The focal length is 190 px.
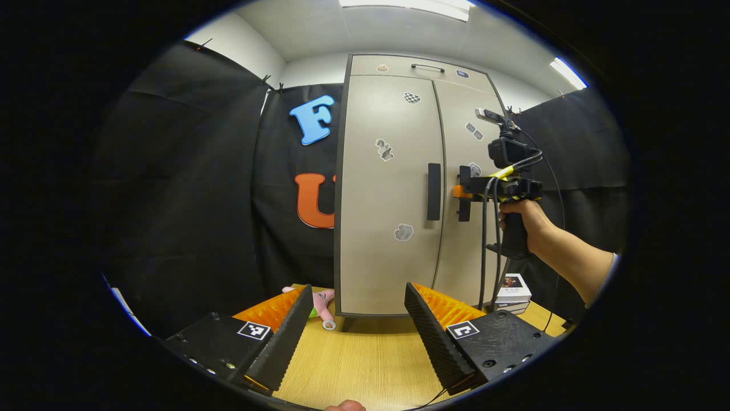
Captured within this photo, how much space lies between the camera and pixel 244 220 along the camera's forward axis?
0.731 m

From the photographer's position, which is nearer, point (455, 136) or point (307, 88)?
point (455, 136)

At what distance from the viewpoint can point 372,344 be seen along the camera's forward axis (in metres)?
0.435

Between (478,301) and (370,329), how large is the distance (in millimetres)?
382

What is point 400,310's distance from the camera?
43.8 cm

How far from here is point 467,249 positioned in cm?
40.3

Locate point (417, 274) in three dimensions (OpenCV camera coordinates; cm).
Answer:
(13.8, 19.4, 43.0)

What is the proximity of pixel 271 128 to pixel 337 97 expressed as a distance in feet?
1.349

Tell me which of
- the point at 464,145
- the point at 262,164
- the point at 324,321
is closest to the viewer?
the point at 464,145

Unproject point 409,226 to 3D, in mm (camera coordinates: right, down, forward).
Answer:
(108, 47, 419)

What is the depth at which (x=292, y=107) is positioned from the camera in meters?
0.822

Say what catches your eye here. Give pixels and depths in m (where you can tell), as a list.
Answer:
- toy [322,305]
- shoe cabinet [393,188]: 0.412 m
- box [513,290]

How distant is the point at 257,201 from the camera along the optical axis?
817 mm

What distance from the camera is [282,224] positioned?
32.96 inches

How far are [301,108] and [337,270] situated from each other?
3.053ft

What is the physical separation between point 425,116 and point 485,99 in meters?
0.233

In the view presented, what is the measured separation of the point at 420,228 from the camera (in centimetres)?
41.9

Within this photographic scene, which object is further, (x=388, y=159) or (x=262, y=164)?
(x=262, y=164)
